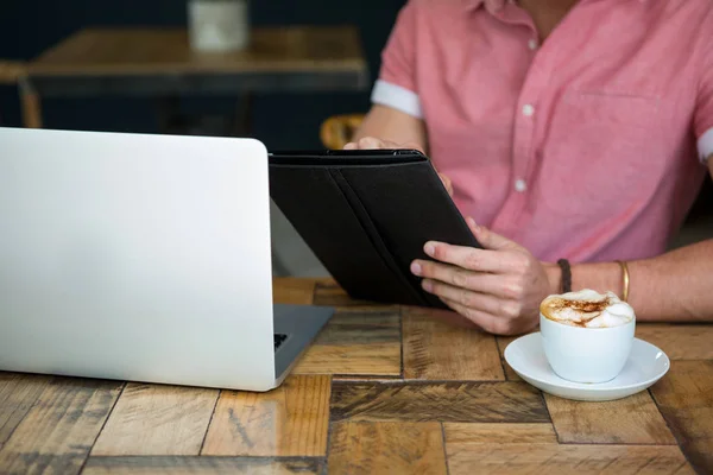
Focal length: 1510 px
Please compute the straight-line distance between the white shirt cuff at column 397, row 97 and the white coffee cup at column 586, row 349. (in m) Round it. ~0.7 metres
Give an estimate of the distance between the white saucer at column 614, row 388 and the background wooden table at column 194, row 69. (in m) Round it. ~1.8 metres
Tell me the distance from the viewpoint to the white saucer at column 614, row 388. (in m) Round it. ~1.4 metres
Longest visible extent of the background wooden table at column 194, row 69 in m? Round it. ~0.7 metres
